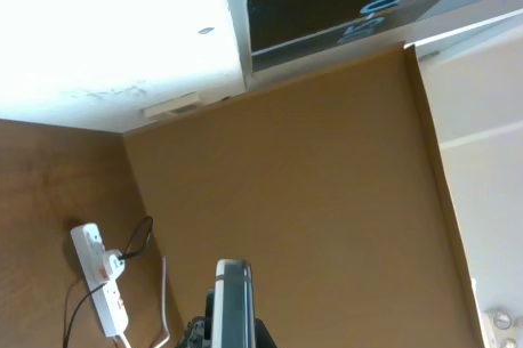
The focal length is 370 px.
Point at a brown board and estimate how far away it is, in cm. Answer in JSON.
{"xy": [292, 181], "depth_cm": 97.2}
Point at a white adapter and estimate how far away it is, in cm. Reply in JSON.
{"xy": [102, 262], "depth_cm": 63.3}
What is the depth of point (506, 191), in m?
2.457
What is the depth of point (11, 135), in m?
0.558
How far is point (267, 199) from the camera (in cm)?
98.6
